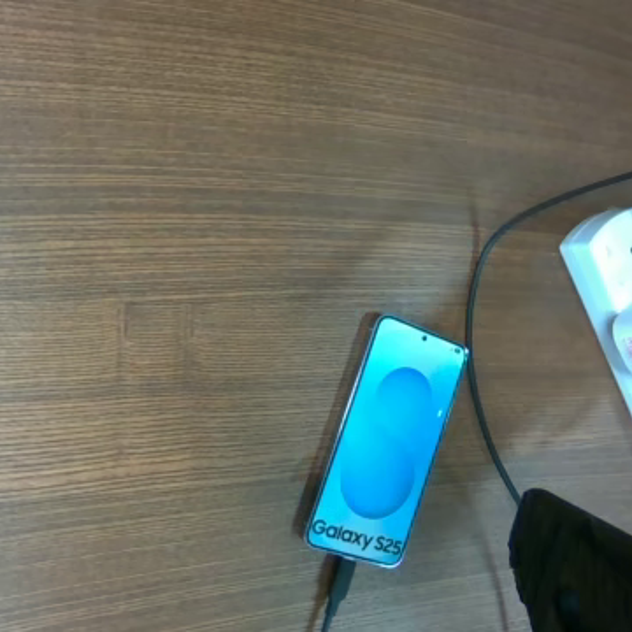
1. Direction in the image for moving the socket to the phone? Answer up or down.
down
2. Across the image, toward the socket, which way does the phone need to go? Left or right?
right
